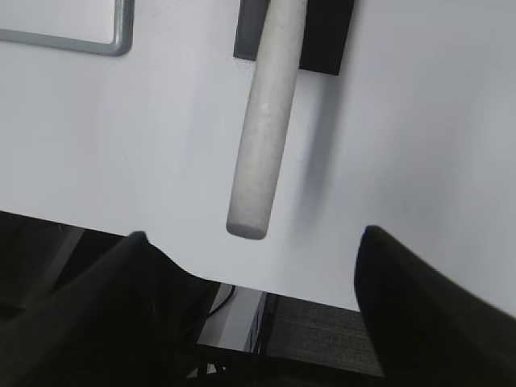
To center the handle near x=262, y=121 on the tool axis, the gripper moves 0.4 centimetres right and 2.8 centimetres up.
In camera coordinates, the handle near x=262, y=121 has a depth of 15.9 centimetres.
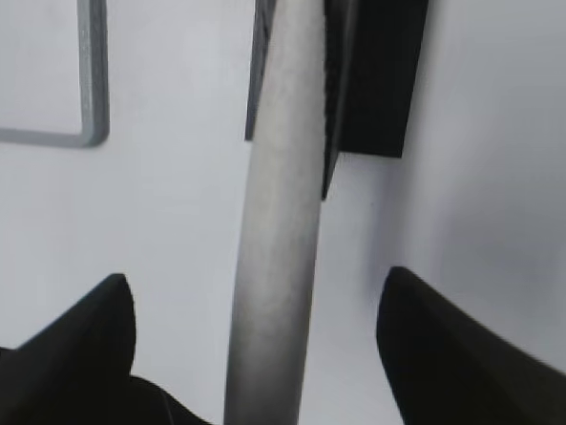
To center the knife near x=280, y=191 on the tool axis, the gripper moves 0.5 centimetres right and 3.6 centimetres up.
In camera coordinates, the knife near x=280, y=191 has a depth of 10.1 centimetres.
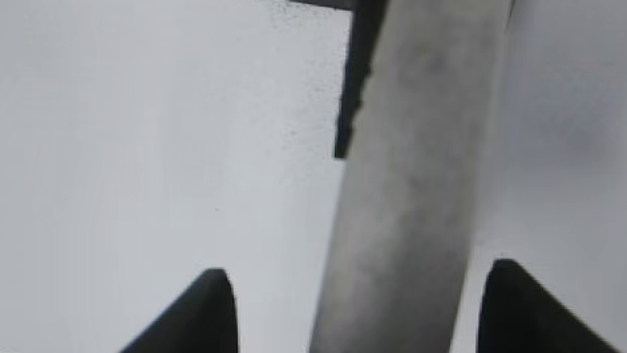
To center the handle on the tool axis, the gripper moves 0.4 centimetres right and 3.9 centimetres up.
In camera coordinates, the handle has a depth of 7.4 centimetres.
